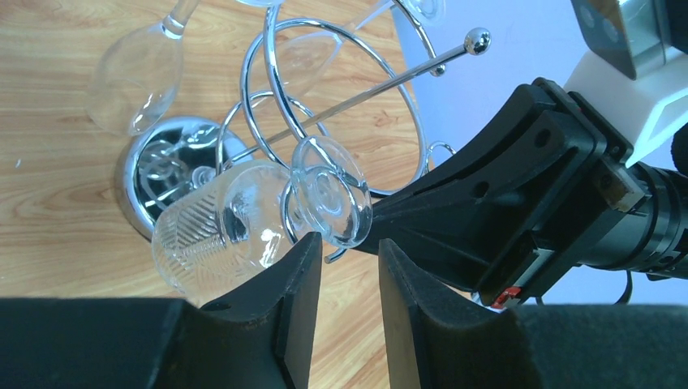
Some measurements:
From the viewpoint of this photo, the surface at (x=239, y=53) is 18 inches away.
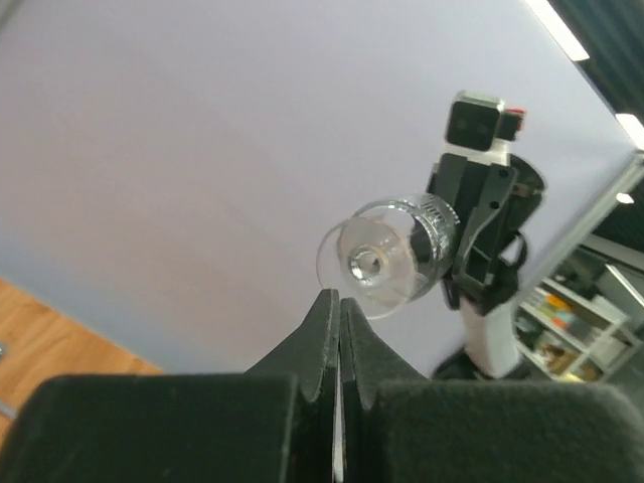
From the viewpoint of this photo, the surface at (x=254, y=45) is 28 inches away.
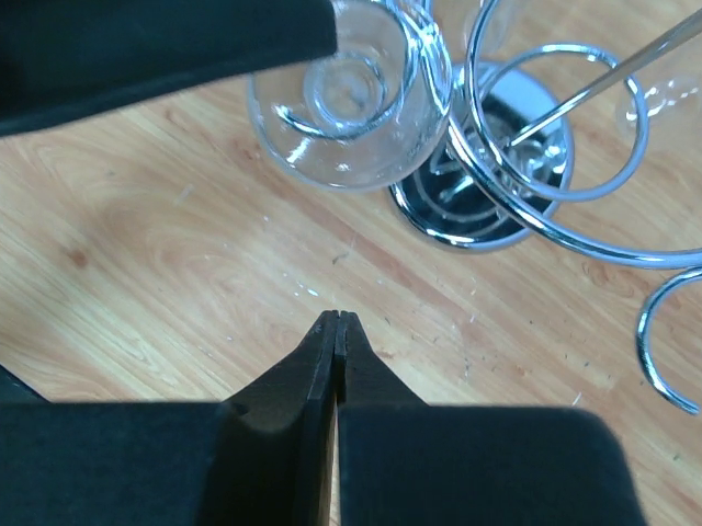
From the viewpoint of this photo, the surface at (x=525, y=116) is 14 inches away.
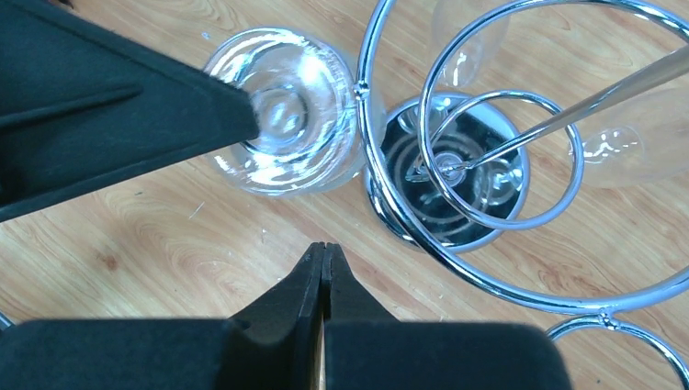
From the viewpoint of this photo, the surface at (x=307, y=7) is 15 inches away.
